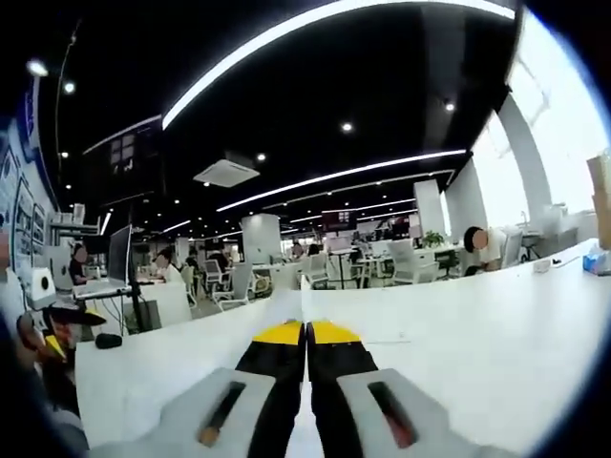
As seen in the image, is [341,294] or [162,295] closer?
[341,294]

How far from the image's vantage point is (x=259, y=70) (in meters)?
1.657

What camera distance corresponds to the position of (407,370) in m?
0.261

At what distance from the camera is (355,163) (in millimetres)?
4160

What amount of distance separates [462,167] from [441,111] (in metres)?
2.565

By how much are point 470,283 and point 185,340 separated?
3.564 feet

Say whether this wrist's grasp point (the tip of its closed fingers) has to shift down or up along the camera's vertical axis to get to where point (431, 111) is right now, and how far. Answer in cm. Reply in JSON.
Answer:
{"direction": "up", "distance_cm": 203.8}

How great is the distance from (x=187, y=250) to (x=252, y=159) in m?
3.522

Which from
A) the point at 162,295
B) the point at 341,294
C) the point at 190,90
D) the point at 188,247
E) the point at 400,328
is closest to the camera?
the point at 400,328

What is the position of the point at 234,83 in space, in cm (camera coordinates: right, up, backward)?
(-84.1, 174.7, -177.2)

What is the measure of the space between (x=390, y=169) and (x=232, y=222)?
446.3 centimetres

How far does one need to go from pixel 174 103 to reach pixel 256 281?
3.057 m

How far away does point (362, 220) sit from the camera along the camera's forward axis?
575.9cm

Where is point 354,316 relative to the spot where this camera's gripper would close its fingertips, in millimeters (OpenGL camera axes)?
(151, -227, -490)

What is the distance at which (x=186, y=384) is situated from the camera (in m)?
0.248

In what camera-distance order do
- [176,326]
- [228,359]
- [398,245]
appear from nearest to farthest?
[228,359] → [176,326] → [398,245]

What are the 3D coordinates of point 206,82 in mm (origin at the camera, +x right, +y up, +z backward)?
(-920, 1387, -1304)

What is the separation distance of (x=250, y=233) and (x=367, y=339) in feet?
17.411

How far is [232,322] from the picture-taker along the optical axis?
64.9 centimetres

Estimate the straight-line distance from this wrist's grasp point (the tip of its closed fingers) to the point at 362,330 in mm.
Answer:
449

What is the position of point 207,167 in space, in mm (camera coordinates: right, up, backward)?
(-1663, 1094, -2988)

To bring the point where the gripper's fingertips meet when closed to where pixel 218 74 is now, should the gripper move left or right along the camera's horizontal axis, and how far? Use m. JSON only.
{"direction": "left", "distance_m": 0.793}

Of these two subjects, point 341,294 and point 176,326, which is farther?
point 341,294

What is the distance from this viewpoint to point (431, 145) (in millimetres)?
3379

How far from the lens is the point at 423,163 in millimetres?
4283

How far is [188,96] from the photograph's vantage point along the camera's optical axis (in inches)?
55.26

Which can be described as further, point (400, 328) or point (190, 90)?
point (190, 90)
